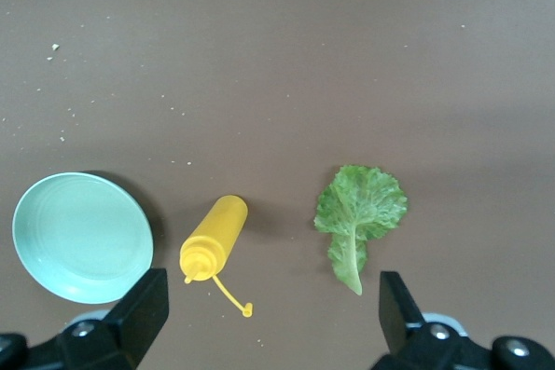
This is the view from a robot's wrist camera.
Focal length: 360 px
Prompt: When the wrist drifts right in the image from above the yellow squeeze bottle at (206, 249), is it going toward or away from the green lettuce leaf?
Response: toward

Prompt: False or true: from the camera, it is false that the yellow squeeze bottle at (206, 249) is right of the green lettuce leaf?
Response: true

